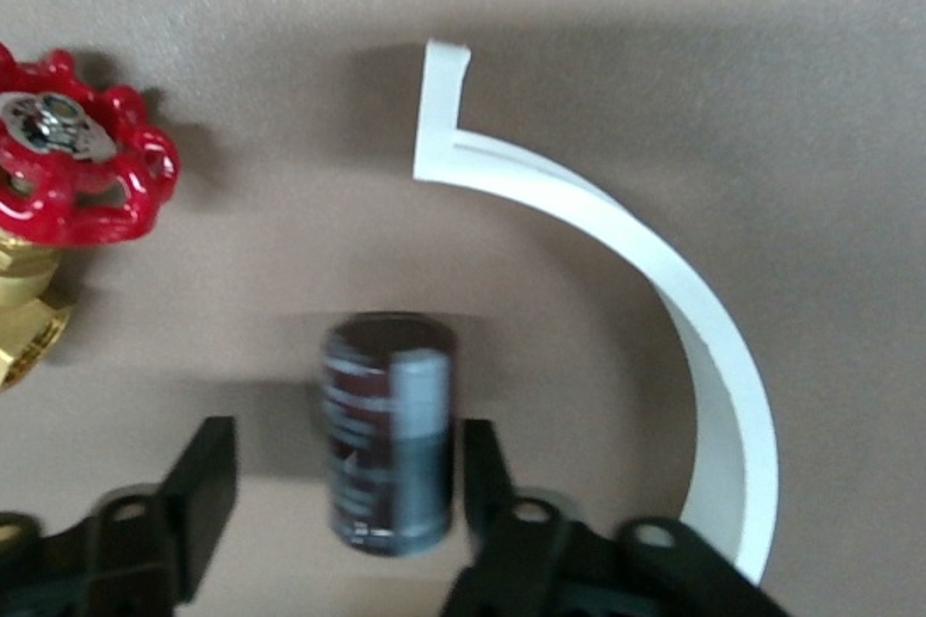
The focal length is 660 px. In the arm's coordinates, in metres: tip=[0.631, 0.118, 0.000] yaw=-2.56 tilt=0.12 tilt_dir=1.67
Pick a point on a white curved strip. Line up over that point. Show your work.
White curved strip: pixel (654, 269)
Going straight down, the gripper lands at: (346, 473)
Error right in the image ≈ 0.065 m
Error up in the image ≈ 0.058 m
Image right, in the arm's axes = (cos(yaw), sin(yaw)) = (cos(-2.56), sin(-2.56)) = (-0.836, -0.549)
Image up, in the arm's axes = (-sin(yaw), cos(yaw)) = (0.549, -0.836)
Move = error right × image right + error up × image up = 0.065 × (-0.836, -0.549) + 0.058 × (0.549, -0.836) = (-0.022, -0.084) m
Target = tip + move = (0.631, 0.118) + (-0.022, -0.084) = (0.609, 0.034) m
Distance to move = √((-0.022)² + (-0.084)²) = 0.087 m
Lined up before the move (within 0.02 m)? 0.087 ≥ 0.02, so no
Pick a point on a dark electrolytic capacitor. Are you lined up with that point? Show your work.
Dark electrolytic capacitor: pixel (386, 430)
Going straight down, the gripper lands at: (346, 473)
Error right in the image ≈ 0.012 m
Error up in the image ≈ 0.023 m
Image right, in the arm's axes = (cos(yaw), sin(yaw)) = (cos(-2.56), sin(-2.56)) = (-0.836, -0.549)
Image up, in the arm's axes = (-sin(yaw), cos(yaw)) = (0.549, -0.836)
Move = error right × image right + error up × image up = 0.012 × (-0.836, -0.549) + 0.023 × (0.549, -0.836) = (0.003, -0.026) m
Target = tip + move = (0.631, 0.118) + (0.003, -0.026) = (0.634, 0.092) m
Distance to move = √(0.003² + (-0.026)²) = 0.026 m
Lined up (within 0.02 m)? 0.026 ≥ 0.02, so no
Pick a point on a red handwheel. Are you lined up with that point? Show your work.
Red handwheel: pixel (11, 201)
Going straight down, the gripper lands at: (346, 473)
Error right in the image ≈ -0.050 m
Error up in the image ≈ 0.076 m
Image right, in the arm's axes = (cos(yaw), sin(yaw)) = (cos(-2.56), sin(-2.56)) = (-0.836, -0.549)
Image up, in the arm's axes = (-sin(yaw), cos(yaw)) = (0.549, -0.836)
Move = error right × image right + error up × image up = -0.050 × (-0.836, -0.549) + 0.076 × (0.549, -0.836) = (0.084, -0.036) m
Target = tip + move = (0.631, 0.118) + (0.084, -0.036) = (0.715, 0.082) m
Distance to move = √(0.084² + (-0.036)²) = 0.091 m
Lined up (within 0.02 m)? 0.091 ≥ 0.02, so no
